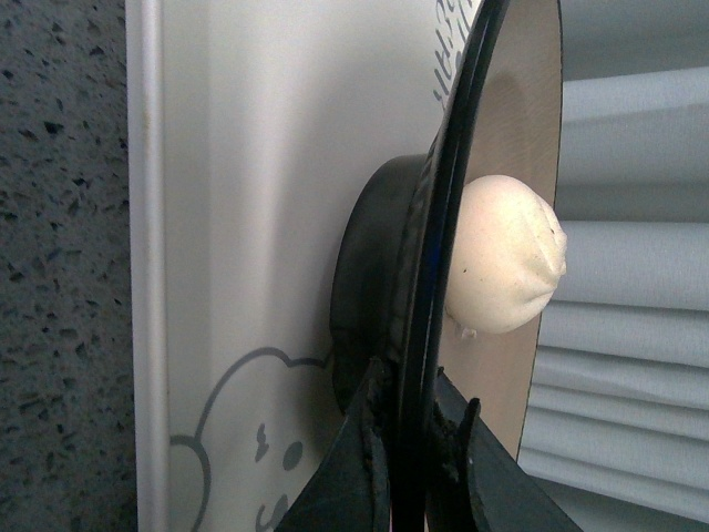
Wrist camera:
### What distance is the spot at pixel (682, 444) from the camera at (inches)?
11.9 inches

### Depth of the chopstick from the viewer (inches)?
No chopstick in this image

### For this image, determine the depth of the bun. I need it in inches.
5.4 inches

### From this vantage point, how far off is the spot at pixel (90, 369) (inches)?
3.3 inches

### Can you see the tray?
Yes

